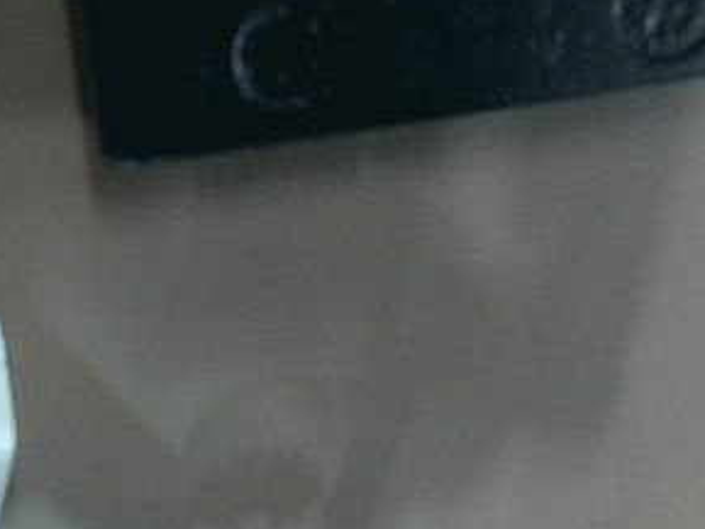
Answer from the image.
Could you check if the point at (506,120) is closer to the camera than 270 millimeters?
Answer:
yes
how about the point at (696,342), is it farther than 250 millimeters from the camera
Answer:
no
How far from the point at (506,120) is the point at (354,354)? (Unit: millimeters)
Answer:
37 millimeters
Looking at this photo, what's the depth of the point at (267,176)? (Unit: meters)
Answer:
0.139 meters
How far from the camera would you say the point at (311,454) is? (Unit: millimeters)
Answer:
160 millimeters
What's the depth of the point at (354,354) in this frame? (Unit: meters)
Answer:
0.155 meters
